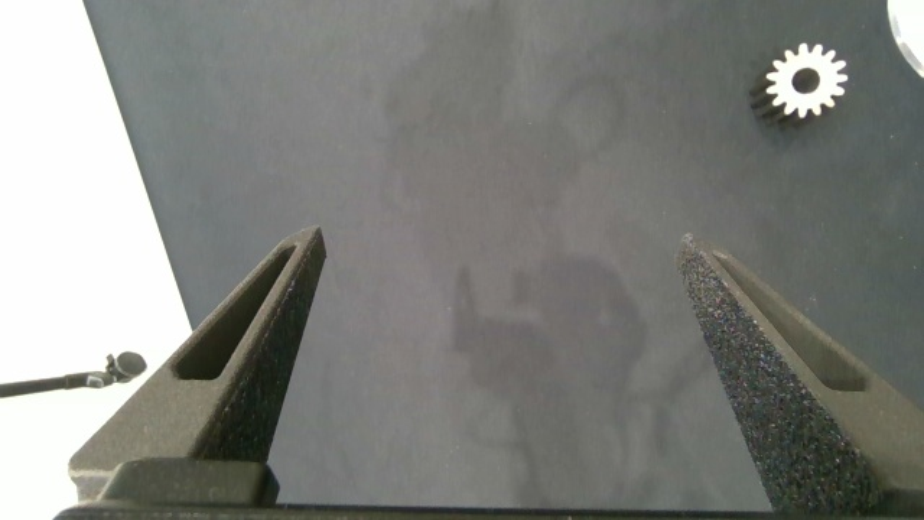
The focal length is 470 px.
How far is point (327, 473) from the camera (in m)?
0.367
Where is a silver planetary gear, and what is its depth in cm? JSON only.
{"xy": [797, 88], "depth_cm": 28.2}
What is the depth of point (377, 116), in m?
0.348
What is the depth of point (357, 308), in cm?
35.7
